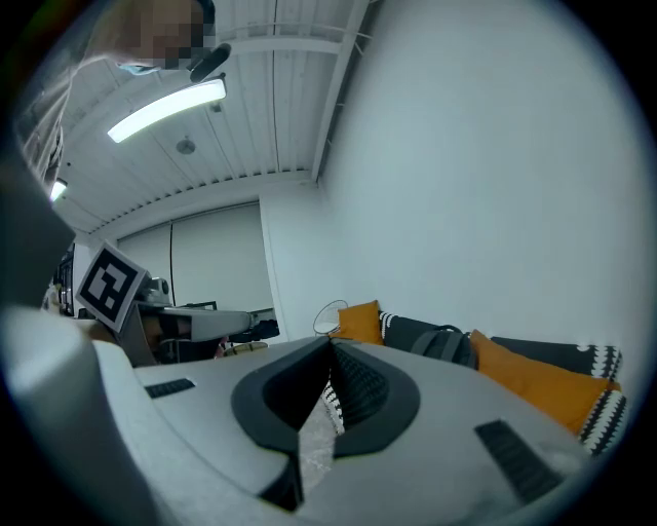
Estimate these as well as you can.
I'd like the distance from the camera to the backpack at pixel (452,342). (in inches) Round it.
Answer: It's 17 inches away.
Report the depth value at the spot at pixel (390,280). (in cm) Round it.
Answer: That's 113 centimeters.
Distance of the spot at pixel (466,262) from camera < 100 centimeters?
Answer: Yes.
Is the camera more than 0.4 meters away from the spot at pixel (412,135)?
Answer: Yes.
